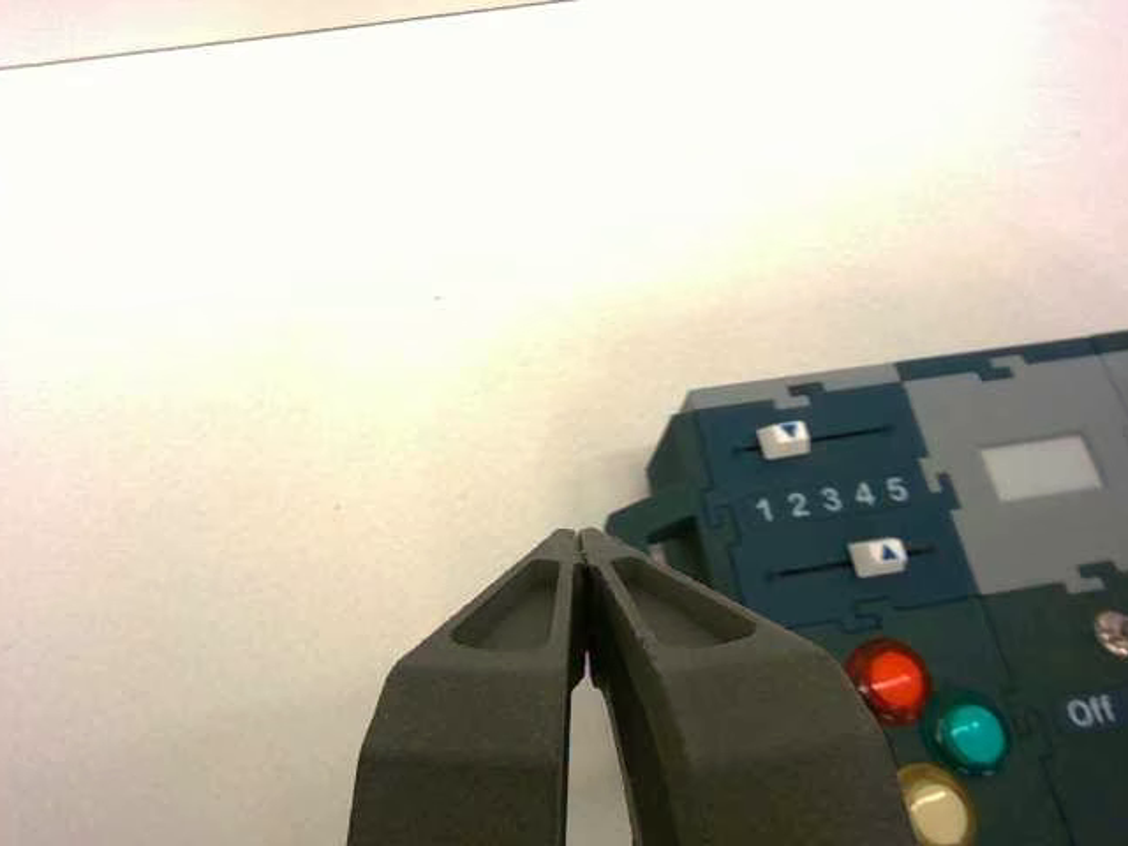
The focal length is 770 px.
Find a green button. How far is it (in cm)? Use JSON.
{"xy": [968, 735], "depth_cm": 28.2}
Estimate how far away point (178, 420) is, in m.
0.425
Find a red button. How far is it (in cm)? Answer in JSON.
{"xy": [892, 679], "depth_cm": 29.0}
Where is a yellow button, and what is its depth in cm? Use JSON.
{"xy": [936, 806], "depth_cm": 27.6}
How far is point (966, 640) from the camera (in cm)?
30.4
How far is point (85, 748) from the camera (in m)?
0.362
